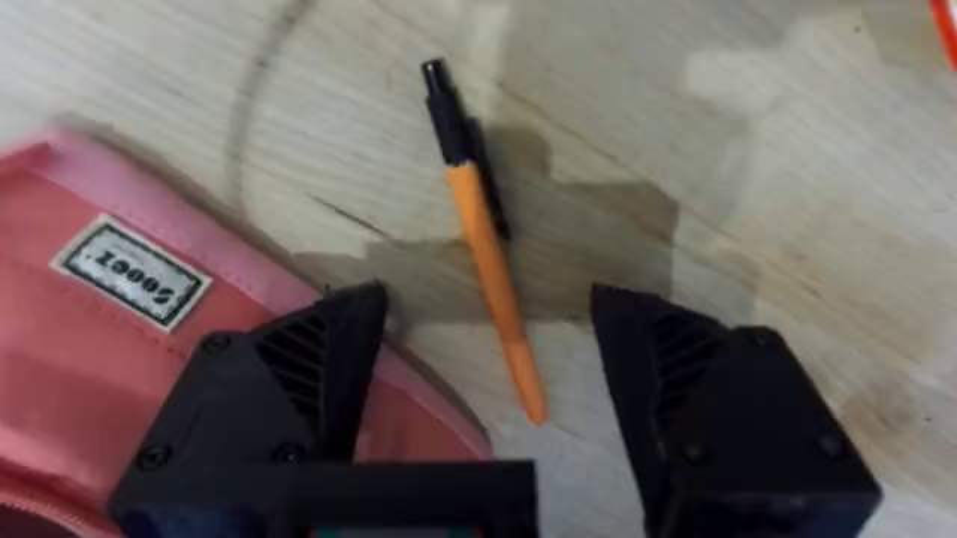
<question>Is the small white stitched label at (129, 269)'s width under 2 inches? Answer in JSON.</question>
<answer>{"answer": true}</answer>
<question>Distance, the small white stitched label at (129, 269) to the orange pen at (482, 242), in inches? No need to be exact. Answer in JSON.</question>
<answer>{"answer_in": 4}</answer>
